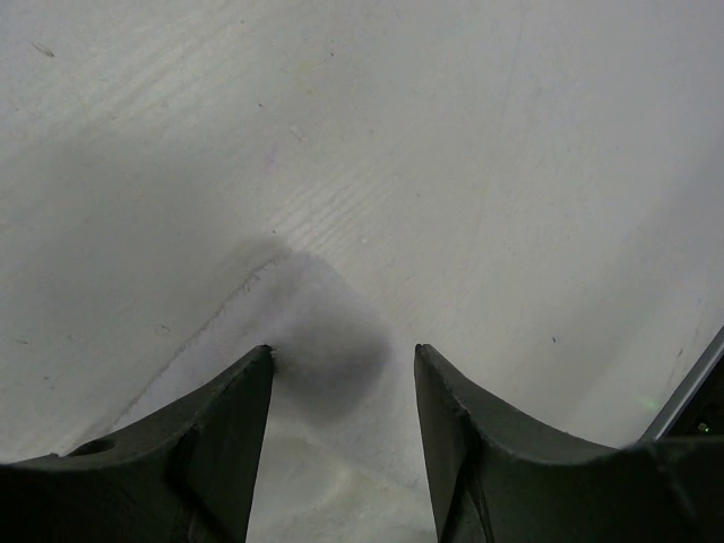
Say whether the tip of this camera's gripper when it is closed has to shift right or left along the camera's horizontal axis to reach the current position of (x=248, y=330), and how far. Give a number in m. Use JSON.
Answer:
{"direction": "left", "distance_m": 0.041}

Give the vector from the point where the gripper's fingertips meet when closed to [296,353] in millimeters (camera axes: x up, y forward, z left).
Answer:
(-8, 37, 22)

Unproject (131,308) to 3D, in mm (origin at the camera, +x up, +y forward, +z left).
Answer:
(-12, 155, 84)

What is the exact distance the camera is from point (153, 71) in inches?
5.62

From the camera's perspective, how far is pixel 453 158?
209mm

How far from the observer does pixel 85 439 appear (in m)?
0.16

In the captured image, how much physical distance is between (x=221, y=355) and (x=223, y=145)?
0.08 meters

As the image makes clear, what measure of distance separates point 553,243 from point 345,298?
13.7 cm

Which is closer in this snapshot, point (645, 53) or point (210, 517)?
point (210, 517)

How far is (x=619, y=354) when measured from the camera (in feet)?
1.05

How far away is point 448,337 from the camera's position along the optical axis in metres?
0.23

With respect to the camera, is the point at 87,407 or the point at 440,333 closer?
the point at 87,407

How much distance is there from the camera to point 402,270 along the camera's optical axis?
0.685 ft

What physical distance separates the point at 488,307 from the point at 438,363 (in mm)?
132

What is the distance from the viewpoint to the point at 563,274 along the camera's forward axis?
26.8 centimetres

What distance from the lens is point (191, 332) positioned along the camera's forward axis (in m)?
0.17

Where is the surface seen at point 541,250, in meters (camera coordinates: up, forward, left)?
(0.014, 0.254, -0.099)

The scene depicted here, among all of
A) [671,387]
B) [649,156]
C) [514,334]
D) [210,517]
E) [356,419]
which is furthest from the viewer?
[671,387]

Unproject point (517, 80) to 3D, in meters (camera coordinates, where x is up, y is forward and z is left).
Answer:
(0.097, 0.218, -0.074)

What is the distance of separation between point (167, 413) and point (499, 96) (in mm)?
201

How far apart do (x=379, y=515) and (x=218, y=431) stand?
17.9 cm

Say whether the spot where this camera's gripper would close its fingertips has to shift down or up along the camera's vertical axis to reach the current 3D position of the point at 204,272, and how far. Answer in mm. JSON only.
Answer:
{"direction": "up", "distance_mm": 26}

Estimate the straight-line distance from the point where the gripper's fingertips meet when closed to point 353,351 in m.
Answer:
0.05

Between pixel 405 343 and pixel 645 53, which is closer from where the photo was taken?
pixel 405 343

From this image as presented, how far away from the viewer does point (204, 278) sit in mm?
165

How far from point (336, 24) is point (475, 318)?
156 millimetres

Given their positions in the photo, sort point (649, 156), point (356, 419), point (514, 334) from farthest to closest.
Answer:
1. point (649, 156)
2. point (514, 334)
3. point (356, 419)
